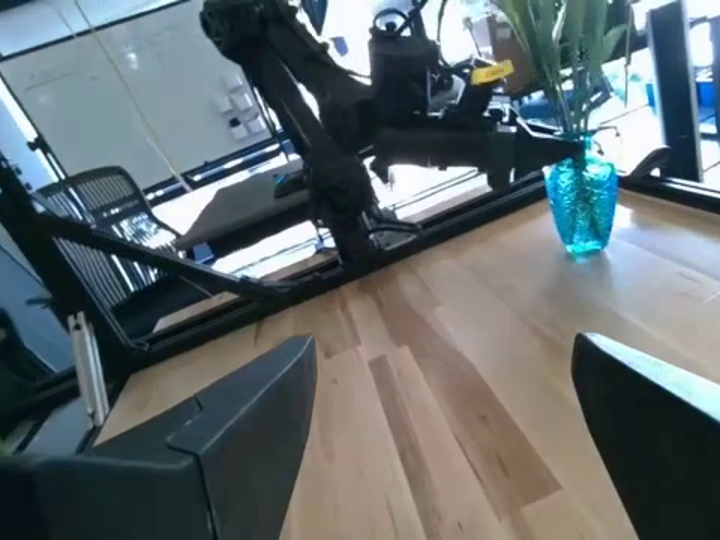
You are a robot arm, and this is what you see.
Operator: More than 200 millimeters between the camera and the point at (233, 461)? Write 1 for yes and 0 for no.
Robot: 0
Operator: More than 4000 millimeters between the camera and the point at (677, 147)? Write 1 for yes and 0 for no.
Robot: 0
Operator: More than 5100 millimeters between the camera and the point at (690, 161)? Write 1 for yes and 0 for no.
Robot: 0
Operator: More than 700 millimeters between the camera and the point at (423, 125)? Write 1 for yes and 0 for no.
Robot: 0
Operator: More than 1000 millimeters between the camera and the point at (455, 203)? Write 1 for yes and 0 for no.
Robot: 0
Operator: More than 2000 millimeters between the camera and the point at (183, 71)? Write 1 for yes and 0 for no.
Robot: 1
